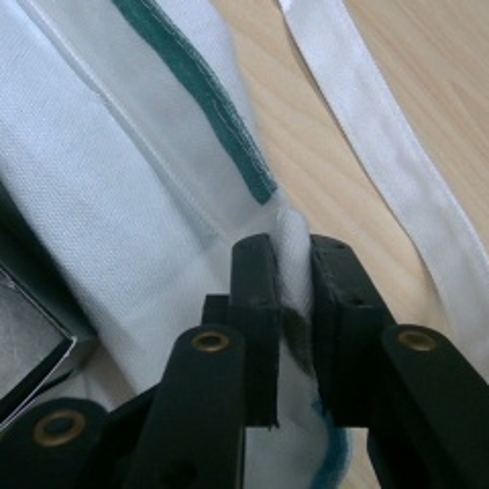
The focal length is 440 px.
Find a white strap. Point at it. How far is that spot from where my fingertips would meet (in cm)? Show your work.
Where the fingertips would meet: pixel (285, 270), depth ≈ 11.2 cm
White strap: pixel (386, 147), depth ≈ 18.8 cm
Ahead = object depth − fingertip depth = 18.8 − 11.2 = 7.6 cm
Right of the fingertips ≈ 4.9 cm
Down from the fingertips ≈ -4.7 cm
Distance = √(ahead² + right² + down²) = √(7.6² + 4.9² + (-4.7)²) = 10.2 cm
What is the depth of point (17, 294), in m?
0.09
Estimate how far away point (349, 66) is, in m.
0.19
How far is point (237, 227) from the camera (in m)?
0.15
